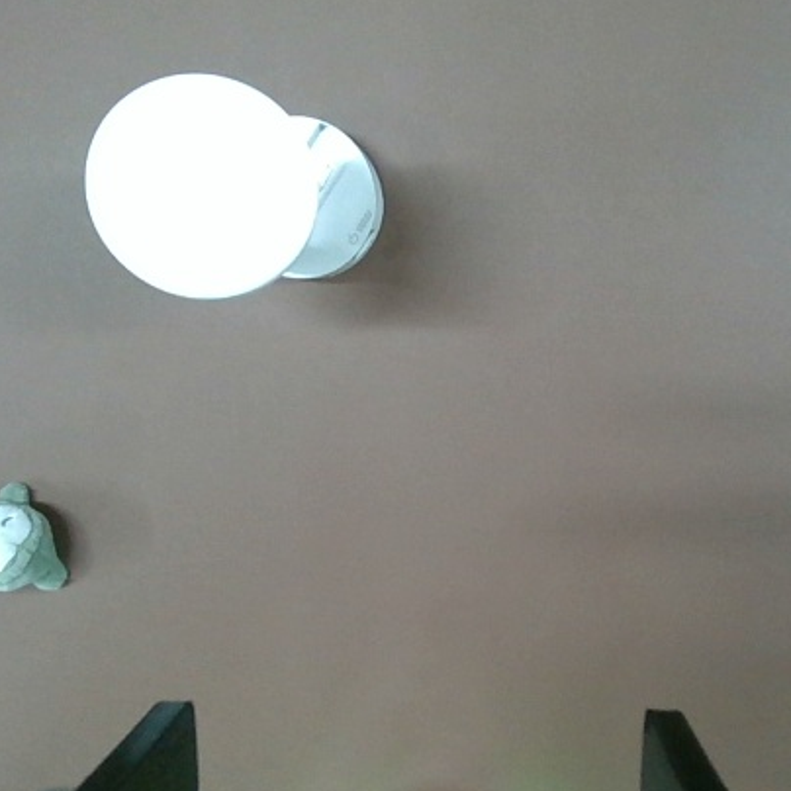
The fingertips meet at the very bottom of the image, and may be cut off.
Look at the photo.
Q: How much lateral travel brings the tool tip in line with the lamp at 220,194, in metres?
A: Left: 0.119 metres
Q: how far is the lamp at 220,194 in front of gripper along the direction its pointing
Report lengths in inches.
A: Around 9.6 inches
